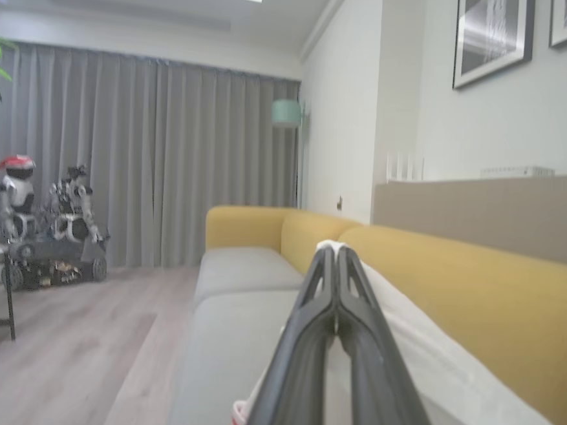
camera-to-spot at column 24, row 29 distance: 3.15 metres
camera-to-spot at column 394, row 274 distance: 0.92 metres
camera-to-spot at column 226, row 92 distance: 3.56 metres
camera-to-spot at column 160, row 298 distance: 2.46 metres
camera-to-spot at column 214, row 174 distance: 3.55 metres
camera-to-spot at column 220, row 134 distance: 3.55 metres
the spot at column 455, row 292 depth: 0.66 metres
